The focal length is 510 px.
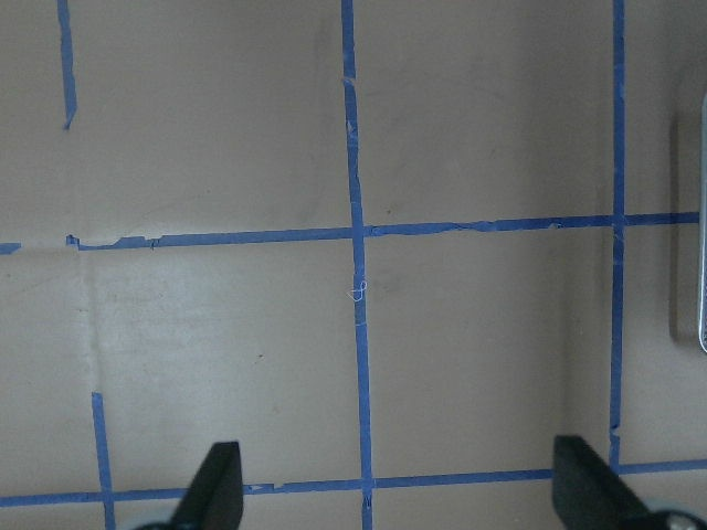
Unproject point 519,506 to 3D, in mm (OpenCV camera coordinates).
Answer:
(155, 237, 493)

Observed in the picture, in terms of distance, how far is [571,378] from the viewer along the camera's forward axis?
0.48 meters

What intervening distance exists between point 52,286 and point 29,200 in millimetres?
79

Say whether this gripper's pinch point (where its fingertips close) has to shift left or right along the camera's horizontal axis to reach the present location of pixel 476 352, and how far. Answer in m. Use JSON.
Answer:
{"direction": "right", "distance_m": 0.098}

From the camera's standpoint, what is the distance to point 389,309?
0.47 m

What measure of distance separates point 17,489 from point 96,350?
15.9cm

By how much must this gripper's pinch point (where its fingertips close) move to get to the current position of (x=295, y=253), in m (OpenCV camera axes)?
(-0.069, -0.068, 0.302)

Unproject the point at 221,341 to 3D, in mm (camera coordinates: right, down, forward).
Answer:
(-127, 73, 468)

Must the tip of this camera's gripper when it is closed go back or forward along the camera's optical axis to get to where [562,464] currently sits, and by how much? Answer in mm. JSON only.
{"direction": "back", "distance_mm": 22}

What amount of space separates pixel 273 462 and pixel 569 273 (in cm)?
32.8

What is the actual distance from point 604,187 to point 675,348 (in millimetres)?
169

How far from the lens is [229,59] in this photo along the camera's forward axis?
1.447 ft

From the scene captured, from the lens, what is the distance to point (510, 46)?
44.6 centimetres

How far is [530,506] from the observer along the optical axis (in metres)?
0.49

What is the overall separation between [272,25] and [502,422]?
1.363ft

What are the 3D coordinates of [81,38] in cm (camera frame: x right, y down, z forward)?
(-23.9, -19.3, 43.6)

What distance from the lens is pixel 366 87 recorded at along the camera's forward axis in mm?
447

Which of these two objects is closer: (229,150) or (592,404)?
(229,150)

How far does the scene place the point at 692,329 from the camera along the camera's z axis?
1.567 feet

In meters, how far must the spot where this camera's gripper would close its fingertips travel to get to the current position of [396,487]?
0.36

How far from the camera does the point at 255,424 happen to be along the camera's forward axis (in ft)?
1.57

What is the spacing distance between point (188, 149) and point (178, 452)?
0.918ft

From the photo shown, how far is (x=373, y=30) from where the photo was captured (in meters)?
0.44

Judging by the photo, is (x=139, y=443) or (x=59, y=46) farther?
(x=139, y=443)

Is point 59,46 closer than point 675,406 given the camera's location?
Yes
